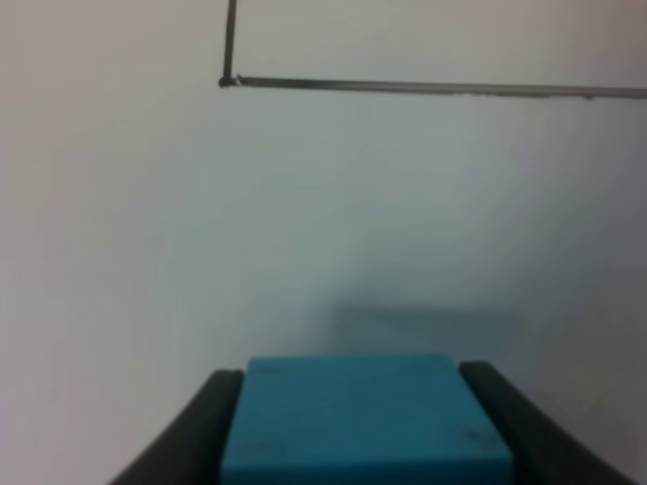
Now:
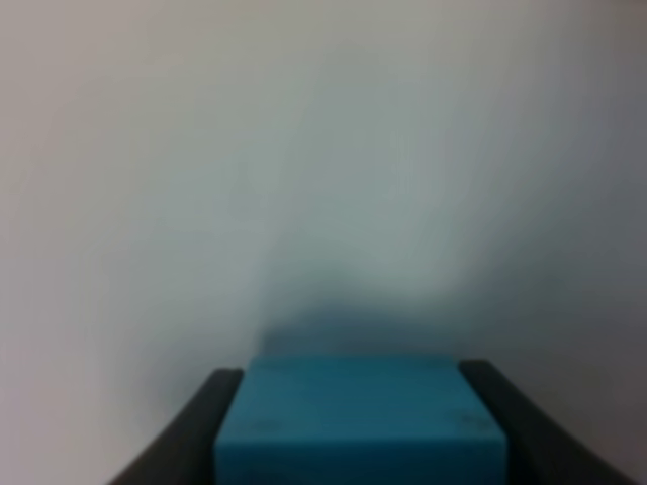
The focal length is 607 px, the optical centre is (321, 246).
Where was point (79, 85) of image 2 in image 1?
[123, 167]
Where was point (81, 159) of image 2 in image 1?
[122, 221]
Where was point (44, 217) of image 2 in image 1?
[92, 264]
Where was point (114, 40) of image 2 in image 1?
[151, 136]
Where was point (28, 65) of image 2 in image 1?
[87, 151]
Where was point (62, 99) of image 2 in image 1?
[110, 177]
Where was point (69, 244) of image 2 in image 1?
[109, 284]
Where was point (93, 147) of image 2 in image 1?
[131, 212]
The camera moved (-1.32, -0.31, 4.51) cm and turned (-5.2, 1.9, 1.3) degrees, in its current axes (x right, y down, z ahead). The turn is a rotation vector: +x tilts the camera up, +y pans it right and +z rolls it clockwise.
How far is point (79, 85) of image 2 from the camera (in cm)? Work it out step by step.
Match in image 1: (123, 167)
Lens distortion: small
With the camera's turn undone = (123, 167) rotated by (5.2, -1.9, -1.3) degrees = (95, 114)
Shift in y = 114 - 85 = 29 px
Pixels from centre = 114 - 246 = -132 px
Depth = (focal length * move down - pixels from centre * move ahead) / shift = (607 * (-0.31) - (-132) * 4.51) / 29 = (-188.17 - (-595.32)) / 29 = 407.15 / 29 = 14.0 cm
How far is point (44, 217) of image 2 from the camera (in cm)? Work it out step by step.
Match in image 1: (92, 264)
Lens distortion: small
With the camera's turn undone = (92, 264) rotated by (5.2, -1.9, -1.3) degrees = (68, 214)
Shift in x = 68 - 44 = 24 px
Pixels from centre = 68 - 321 = -253 px
Depth = (focal length * move right - pixels from centre * move ahead) / shift = (607 * (-1.32) - (-253) * 4.51) / 24 = (-801.24 - (-1141.03)) / 24 = 339.79 / 24 = 14.2 cm
